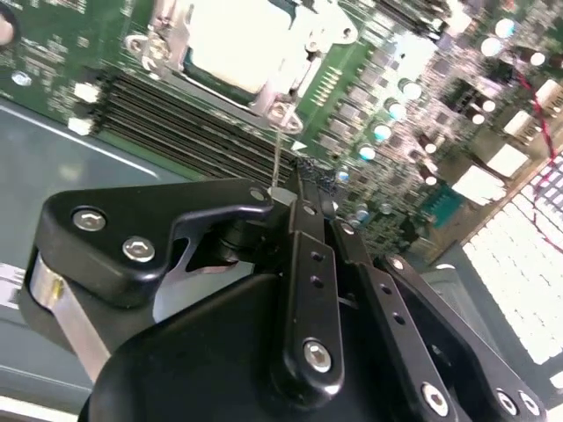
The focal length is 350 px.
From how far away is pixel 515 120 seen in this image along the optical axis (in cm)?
18.4

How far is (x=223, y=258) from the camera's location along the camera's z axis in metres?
0.108

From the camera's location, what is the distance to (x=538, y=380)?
140 millimetres

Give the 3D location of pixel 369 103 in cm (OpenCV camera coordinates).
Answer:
(5.0, -5.9, 19.2)

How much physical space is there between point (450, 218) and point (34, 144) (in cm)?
24.5

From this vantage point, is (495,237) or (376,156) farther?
(376,156)

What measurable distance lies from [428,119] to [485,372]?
0.503ft

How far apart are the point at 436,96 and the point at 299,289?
0.163m

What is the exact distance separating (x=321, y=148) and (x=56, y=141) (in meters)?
0.152

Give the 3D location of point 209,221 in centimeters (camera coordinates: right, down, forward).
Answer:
(-1.9, 0.3, 9.6)

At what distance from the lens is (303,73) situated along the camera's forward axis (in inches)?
7.15

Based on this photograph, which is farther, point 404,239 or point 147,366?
point 404,239

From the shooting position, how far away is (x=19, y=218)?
0.486 ft

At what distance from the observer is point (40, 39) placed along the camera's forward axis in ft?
0.590

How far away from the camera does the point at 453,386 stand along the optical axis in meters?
0.086

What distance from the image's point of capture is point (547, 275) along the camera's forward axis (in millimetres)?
152

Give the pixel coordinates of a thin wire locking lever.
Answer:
[277,154]

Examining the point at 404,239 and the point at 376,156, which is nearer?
the point at 376,156
